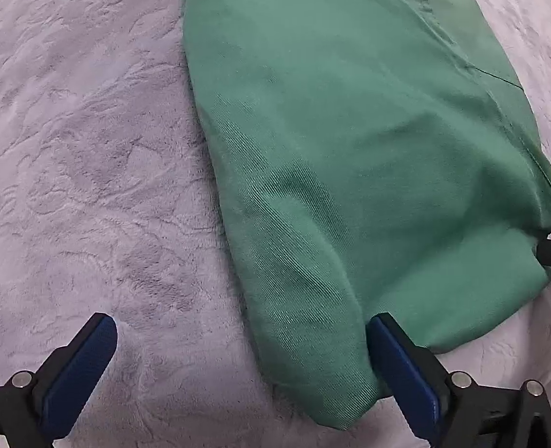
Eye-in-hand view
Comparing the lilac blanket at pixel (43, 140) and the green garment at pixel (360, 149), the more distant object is the lilac blanket.
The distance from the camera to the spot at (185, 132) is six inches.
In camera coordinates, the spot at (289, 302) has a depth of four inches.
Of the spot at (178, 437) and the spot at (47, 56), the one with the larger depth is the spot at (47, 56).
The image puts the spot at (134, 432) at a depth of five inches.
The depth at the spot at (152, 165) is six inches.
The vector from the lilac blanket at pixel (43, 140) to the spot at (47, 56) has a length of three inches.
